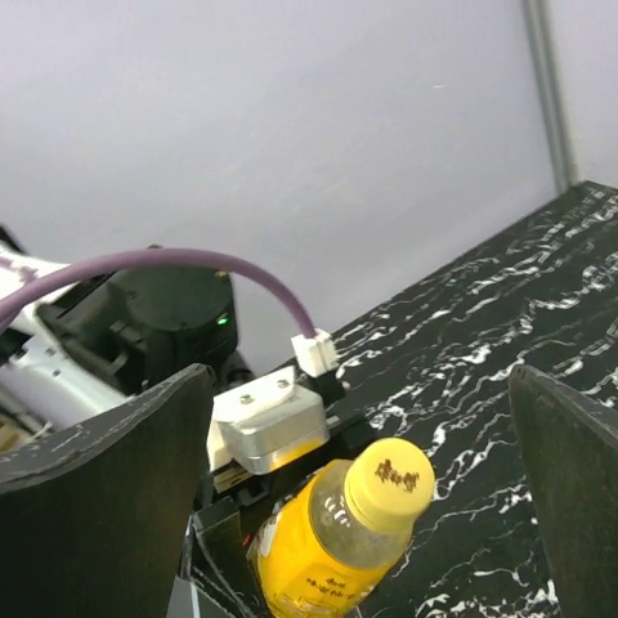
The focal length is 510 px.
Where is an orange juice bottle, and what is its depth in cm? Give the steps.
Pixel: (322, 552)
Edges: (305, 488), (385, 572)
Size in pixels = √((385 − 305)² + (572 − 488)²) = 116 px
Actual size ≈ 4.8 cm
Depth = focal length × actual size ÷ size in pixels = 510 × 4.8 ÷ 116 = 21.1 cm
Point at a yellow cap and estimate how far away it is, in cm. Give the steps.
Pixel: (392, 479)
Edges: (359, 519), (421, 450)
Size in pixels = √((421 − 359)² + (519 − 450)²) = 93 px
Actual size ≈ 3.4 cm
Depth = focal length × actual size ÷ size in pixels = 510 × 3.4 ÷ 93 = 18.6 cm
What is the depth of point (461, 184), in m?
0.907
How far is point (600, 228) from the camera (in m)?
0.824
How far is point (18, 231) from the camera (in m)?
0.688
